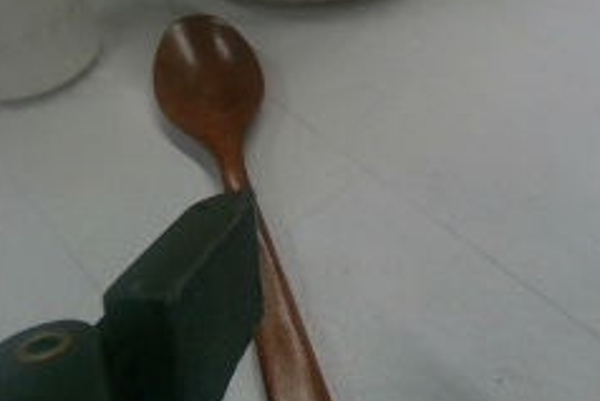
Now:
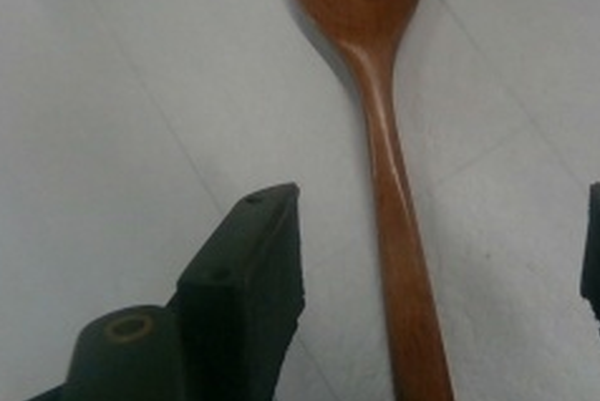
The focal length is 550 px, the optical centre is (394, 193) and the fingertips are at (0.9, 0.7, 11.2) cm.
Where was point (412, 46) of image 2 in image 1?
[262, 137]
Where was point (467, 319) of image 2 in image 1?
[335, 326]
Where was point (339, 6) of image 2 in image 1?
[199, 119]
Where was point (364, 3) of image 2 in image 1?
[219, 115]
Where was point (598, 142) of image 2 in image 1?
[426, 174]
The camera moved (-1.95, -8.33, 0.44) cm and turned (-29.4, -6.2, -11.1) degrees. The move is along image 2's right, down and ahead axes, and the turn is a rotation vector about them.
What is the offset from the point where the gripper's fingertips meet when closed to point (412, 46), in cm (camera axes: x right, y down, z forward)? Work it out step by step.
In image 1: (262, 137)
Lens distortion: small
With the camera's turn undone = (262, 137) rotated by (29.4, 6.2, 11.1) degrees = (349, -215)
Parallax in y = -215 − 46 = -261 px
Pixels from centre = -215 − 193 = -408 px
Depth = (focal length × move down − pixels from centre × move ahead) ÷ parallax = (550 × (-8.33) − (-408) × 0.44) ÷ (-261) = (-4581.5 − (-179.52)) ÷ (-261) = -4401.98 ÷ (-261) = 16.9 cm
Right of the camera = (x − centre x) × depth ÷ focal length = (412 − 394) × 16.9 ÷ 550 = 0.6 cm
Down from the camera = (y − centre y) × depth ÷ focal length = (46 − 193) × 16.9 ÷ 550 = -4.5 cm
Offset = (right, down, depth) − fingertips = (0.6, -4.5, 16.9) − (0.9, 0.7, 11.2) = (-0.3, -5.2, 5.7) cm
Between the fingers? no
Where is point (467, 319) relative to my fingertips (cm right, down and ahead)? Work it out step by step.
In image 1: (335, 326)
Lens distortion: small
With the camera's turn undone = (335, 326) rotated by (29.4, 6.2, 11.1) degrees = (399, 31)
Parallax in y = 31 − 319 = -288 px
Pixels from centre = 31 − 193 = -162 px
Depth = (focal length × move down − pixels from centre × move ahead) ÷ parallax = (550 × (-8.33) − (-162) × 0.44) ÷ (-288) = (-4581.5 − (-71.28)) ÷ (-288) = -4510.22 ÷ (-288) = 15.7 cm
Right of the camera = (x − centre x) × depth ÷ focal length = (467 − 394) × 15.7 ÷ 550 = 2.1 cm
Down from the camera = (y − centre y) × depth ÷ focal length = (319 − 193) × 15.7 ÷ 550 = 3.6 cm
Offset = (right, down, depth) − fingertips = (2.1, 3.6, 15.7) − (0.9, 0.7, 11.2) = (1.2, 2.9, 4.5) cm
Between the fingers? no
